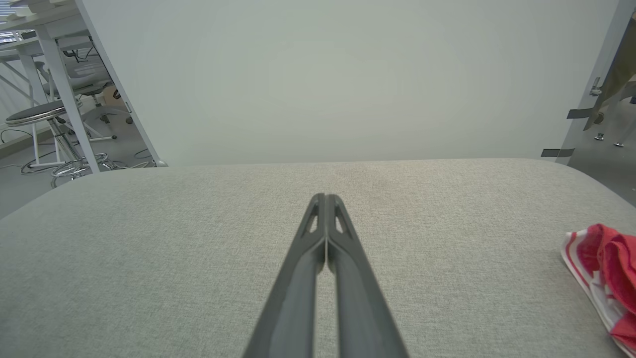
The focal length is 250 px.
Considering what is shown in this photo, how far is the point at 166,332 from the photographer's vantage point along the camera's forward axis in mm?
214

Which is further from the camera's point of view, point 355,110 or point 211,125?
point 211,125

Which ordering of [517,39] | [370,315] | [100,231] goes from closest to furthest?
[370,315]
[100,231]
[517,39]

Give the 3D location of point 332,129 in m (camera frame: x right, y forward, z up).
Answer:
(0.043, 0.655, 0.131)

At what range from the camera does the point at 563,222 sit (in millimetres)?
274

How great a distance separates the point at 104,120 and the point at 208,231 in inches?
125.06

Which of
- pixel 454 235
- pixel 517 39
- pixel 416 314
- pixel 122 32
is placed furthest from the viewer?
pixel 122 32

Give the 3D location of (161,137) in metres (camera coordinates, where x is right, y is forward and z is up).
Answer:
(-0.530, 0.828, 0.137)

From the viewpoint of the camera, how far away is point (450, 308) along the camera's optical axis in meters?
0.205

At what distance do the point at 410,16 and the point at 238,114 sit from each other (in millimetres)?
489

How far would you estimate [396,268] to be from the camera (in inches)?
9.57

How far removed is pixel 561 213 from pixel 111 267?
55.3 centimetres

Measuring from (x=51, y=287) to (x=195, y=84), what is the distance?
0.567 metres

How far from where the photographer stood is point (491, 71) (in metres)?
0.495

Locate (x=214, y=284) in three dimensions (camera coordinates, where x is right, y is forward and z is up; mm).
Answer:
(-104, 249, -110)

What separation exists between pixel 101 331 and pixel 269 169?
0.318 m

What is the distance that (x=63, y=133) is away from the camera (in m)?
1.418

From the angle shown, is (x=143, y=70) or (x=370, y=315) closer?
(x=370, y=315)

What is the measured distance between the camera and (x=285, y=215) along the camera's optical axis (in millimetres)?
327

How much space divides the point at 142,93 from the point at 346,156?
65.5 cm

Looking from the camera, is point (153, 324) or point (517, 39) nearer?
point (153, 324)

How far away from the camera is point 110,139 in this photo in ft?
7.128

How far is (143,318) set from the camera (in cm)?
22.8
